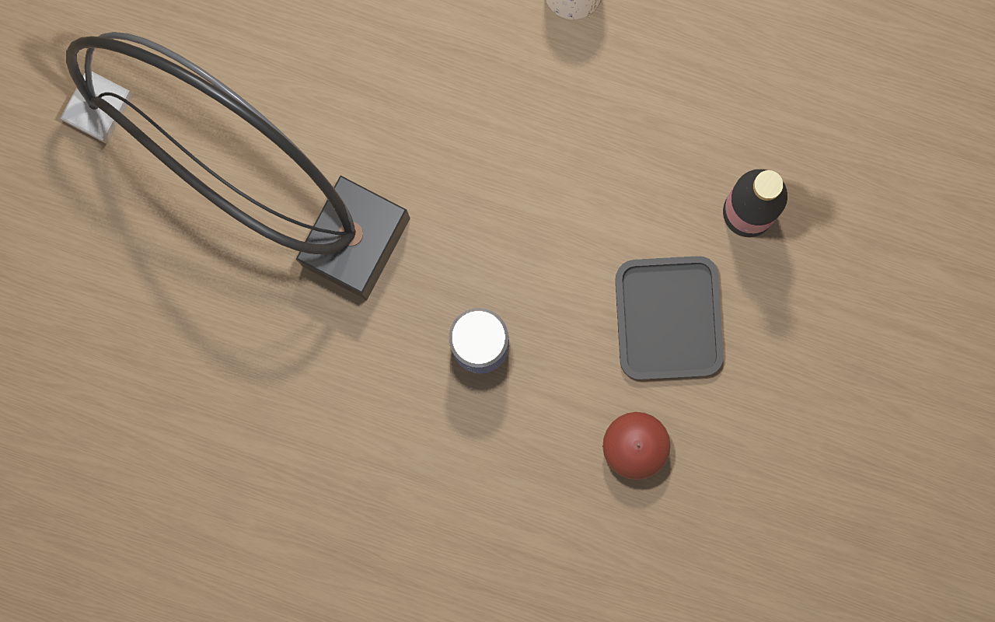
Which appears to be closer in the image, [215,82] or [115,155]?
[215,82]

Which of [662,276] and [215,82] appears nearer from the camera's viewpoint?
[215,82]

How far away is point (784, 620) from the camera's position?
2.729 meters

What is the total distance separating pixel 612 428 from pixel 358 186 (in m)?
0.394

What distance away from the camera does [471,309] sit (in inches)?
104.09

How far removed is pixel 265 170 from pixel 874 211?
27.84 inches

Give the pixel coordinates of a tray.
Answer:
(668, 318)

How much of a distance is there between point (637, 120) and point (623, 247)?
149 millimetres

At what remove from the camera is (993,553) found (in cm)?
273.2

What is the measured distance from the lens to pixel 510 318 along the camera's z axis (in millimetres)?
2761

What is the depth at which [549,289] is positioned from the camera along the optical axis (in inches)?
108.80

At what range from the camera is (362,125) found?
9.128 feet

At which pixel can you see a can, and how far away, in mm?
[479, 340], 2637 mm

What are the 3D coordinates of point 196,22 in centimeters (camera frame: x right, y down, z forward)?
(-35.2, -33.7, 279.5)

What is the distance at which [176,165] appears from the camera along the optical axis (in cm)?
256.8

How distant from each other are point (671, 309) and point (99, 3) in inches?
29.79

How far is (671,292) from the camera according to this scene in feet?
9.050

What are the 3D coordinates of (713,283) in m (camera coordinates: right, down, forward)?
(0.247, -0.032, 2.746)
